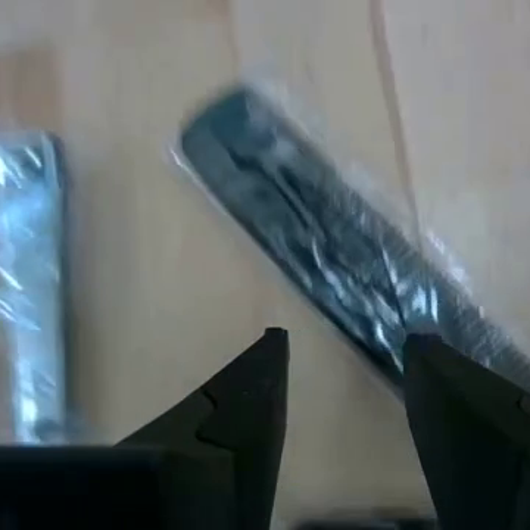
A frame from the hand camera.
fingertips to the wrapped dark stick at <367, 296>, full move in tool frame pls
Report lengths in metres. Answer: Right 0.007 metres / up 0.005 metres / forward 0.018 metres
